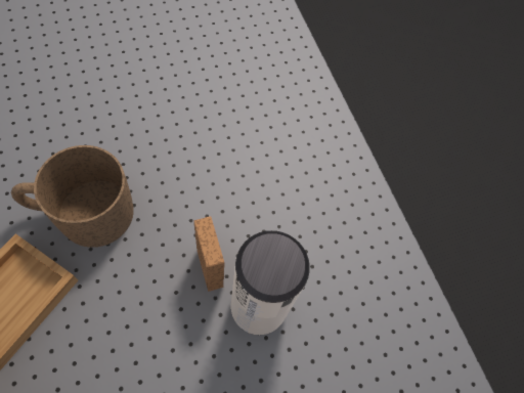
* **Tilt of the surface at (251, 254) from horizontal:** 0°
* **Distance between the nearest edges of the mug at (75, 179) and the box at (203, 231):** 2.8 inches
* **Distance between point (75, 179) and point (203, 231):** 6.5 inches
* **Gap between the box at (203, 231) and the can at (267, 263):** 0.5 inches
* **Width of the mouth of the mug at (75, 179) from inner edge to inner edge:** 2.9 inches
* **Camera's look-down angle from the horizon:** 64°
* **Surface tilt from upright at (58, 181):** 2°
